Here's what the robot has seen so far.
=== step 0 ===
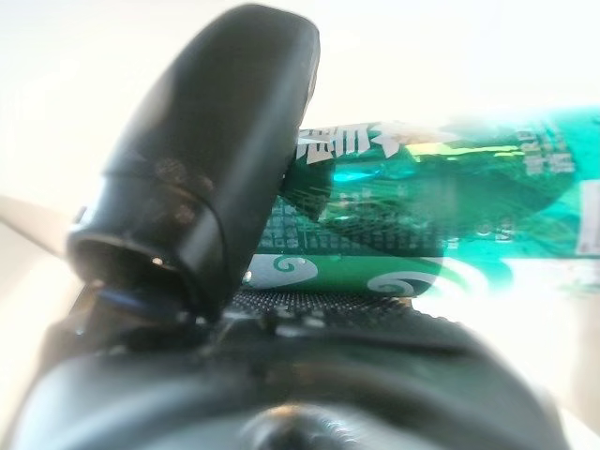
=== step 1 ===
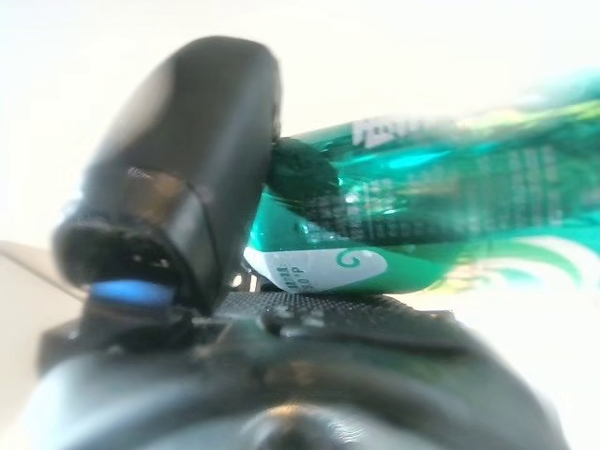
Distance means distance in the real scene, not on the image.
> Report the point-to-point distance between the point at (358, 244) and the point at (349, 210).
Approx. 0.9 centimetres
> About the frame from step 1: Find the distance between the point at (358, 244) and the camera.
Approx. 7.5 centimetres
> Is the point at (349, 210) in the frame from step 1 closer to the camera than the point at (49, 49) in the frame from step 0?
Yes
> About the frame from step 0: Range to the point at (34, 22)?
Approx. 24.0 centimetres
